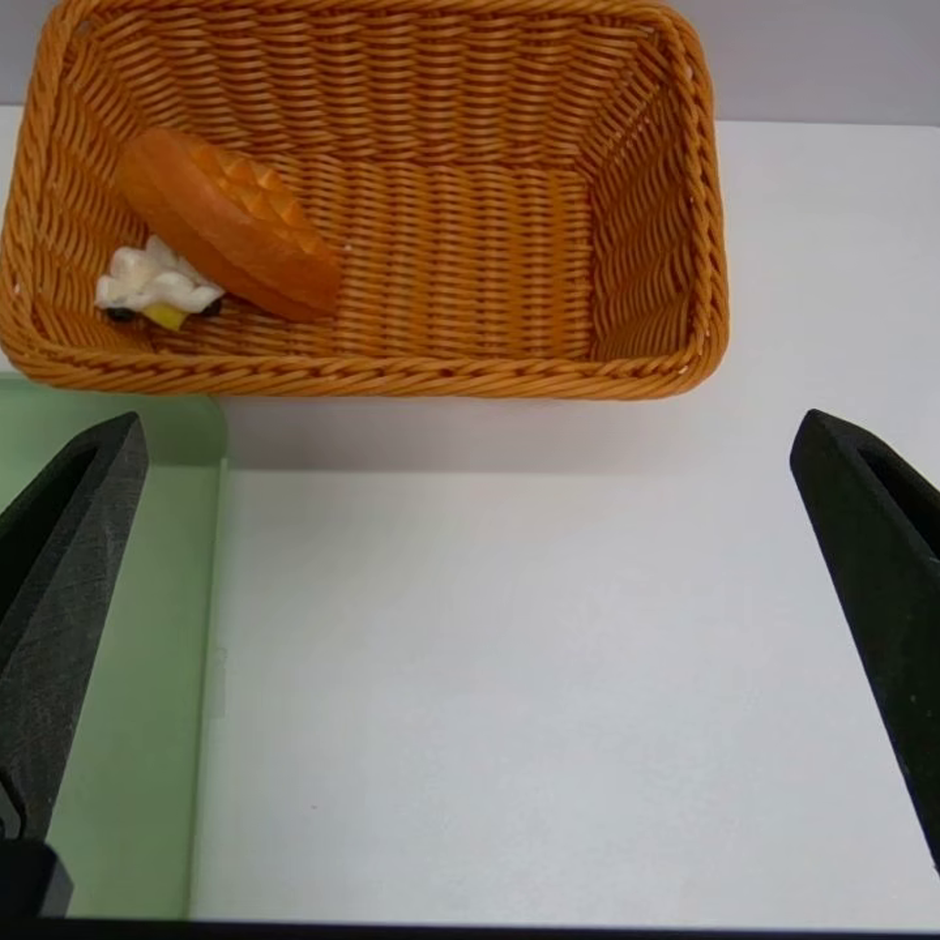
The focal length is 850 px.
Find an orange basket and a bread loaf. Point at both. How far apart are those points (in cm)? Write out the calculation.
Orange basket: pixel (362, 379), depth: about 33.2 cm
Bread loaf: pixel (233, 221), depth: about 36.5 cm
Offset across the image: about 9.2 cm
Depth offset = 36.5 - 33.2 = 3.3 cm
Distance = sqrt(offset across the image^2 + depth offset^2) = sqrt(9.2^2 + 3.3^2) = 9.8 cm
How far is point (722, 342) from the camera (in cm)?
33.5
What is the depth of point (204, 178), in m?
0.361
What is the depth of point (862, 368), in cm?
43.1
